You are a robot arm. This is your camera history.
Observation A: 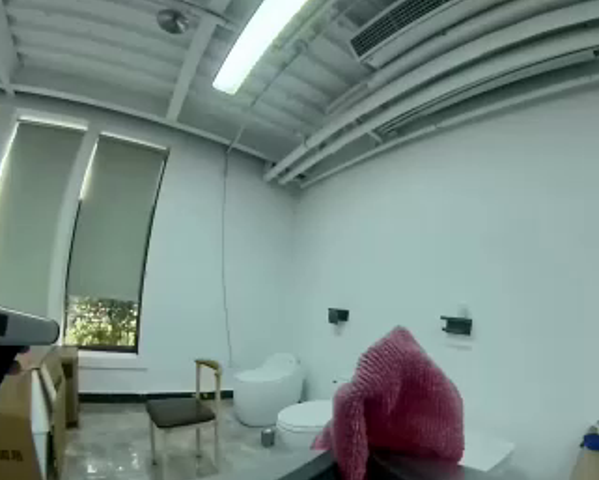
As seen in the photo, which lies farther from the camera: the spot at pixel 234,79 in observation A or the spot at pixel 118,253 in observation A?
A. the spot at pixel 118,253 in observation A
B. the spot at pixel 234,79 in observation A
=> A
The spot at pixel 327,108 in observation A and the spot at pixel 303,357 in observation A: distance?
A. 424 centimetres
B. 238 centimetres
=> B
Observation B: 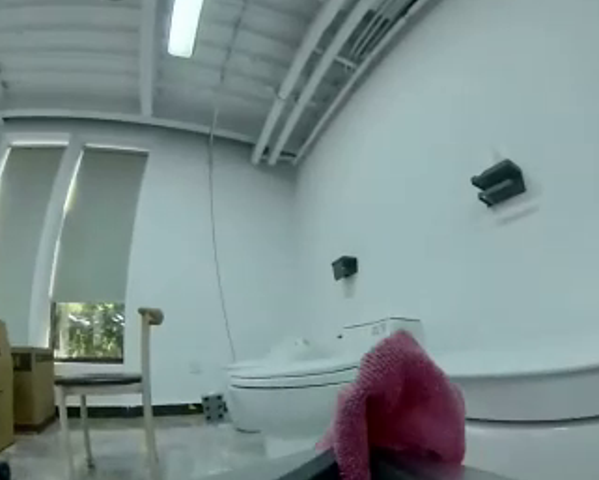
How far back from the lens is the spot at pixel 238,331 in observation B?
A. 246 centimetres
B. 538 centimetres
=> A
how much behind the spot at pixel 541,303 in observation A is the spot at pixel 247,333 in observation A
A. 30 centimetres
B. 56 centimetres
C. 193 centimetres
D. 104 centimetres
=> C
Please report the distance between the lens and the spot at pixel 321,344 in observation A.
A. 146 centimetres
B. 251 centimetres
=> B
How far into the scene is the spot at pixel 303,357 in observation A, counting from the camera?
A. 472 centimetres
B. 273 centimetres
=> B
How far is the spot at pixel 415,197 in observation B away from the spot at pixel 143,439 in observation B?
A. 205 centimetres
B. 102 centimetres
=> A
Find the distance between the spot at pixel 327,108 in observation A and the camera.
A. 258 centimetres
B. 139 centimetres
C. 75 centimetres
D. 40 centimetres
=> A
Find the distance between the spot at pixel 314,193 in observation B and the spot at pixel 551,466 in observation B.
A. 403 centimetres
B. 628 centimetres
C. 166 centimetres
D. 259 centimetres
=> D
